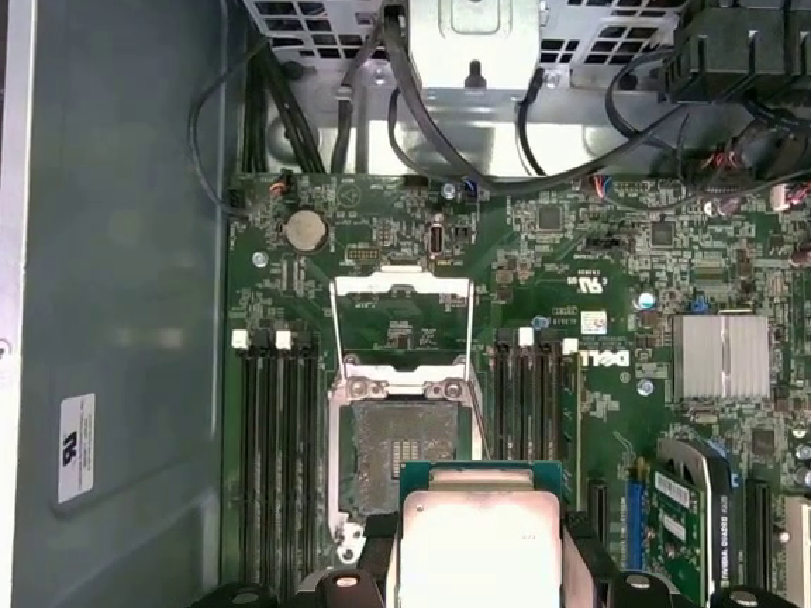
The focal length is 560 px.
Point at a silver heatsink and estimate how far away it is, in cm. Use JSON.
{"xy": [721, 358], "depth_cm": 27.4}
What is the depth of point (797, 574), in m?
0.27
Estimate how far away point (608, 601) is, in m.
0.10
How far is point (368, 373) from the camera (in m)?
0.27
